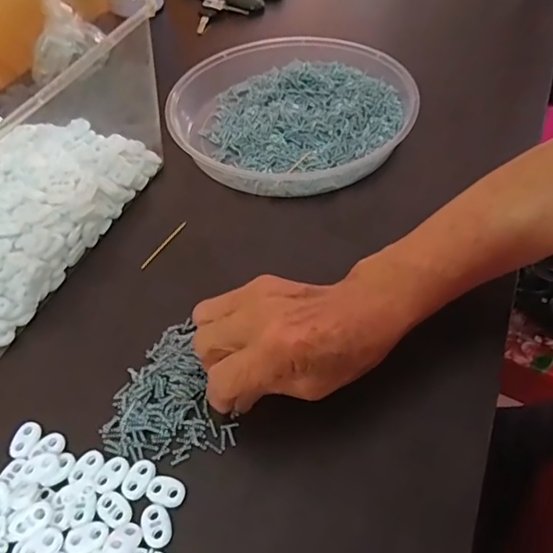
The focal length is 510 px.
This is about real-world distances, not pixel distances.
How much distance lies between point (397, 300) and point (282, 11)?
0.588 meters

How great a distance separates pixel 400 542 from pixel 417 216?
10.71 inches

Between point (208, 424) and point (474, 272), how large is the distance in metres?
0.187

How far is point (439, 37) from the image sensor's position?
0.749 metres

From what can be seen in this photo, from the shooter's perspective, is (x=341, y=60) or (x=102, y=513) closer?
(x=102, y=513)

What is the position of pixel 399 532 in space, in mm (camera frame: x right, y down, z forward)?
(67, 138, 276)

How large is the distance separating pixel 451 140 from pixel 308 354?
0.759 m

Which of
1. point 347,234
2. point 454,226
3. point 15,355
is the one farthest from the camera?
point 347,234

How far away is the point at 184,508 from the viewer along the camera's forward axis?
0.940 ft

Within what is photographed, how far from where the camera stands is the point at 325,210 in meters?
0.444

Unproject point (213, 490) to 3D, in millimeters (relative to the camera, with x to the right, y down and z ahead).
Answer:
(-36, 123, 293)

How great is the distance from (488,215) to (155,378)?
0.232 metres

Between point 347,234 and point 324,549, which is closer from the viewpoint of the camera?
point 324,549

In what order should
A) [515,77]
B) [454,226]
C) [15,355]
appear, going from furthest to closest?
1. [515,77]
2. [15,355]
3. [454,226]

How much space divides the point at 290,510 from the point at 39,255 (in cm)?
25.2

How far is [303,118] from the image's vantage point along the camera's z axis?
0.499 metres

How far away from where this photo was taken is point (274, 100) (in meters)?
0.531

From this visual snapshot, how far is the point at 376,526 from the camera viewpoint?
27.9 cm

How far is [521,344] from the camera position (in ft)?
2.281

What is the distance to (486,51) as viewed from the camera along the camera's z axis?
0.747m

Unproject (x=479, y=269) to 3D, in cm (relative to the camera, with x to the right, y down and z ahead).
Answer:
(12.2, -0.4, 30.6)

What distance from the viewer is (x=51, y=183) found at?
425mm
